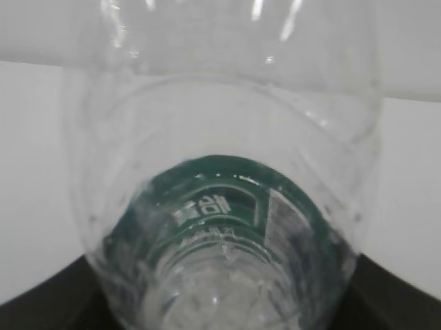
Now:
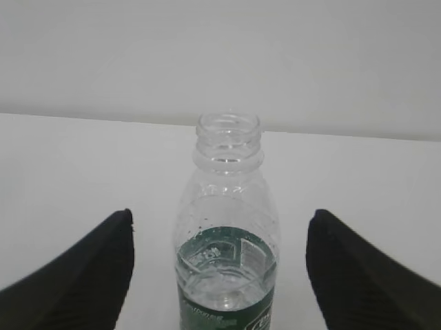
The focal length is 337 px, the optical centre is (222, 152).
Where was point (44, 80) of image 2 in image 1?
out of view
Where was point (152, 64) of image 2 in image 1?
out of view
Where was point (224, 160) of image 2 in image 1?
out of view
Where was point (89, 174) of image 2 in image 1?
[2, 131]
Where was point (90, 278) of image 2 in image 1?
on the gripper
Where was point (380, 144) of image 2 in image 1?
[399, 105]
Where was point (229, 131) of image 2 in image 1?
out of view
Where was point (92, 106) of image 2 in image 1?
[19, 43]
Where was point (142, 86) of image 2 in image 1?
[88, 14]
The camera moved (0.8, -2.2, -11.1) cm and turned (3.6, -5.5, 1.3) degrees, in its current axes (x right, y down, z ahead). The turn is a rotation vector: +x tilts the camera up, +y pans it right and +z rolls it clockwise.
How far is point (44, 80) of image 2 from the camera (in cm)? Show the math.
Same point in image 1: out of view, so can't triangulate
Depth by eye ~ 48.8 cm
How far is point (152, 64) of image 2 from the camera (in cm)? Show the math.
Same point in image 1: out of view, so can't triangulate
Depth by eye ~ 45.6 cm
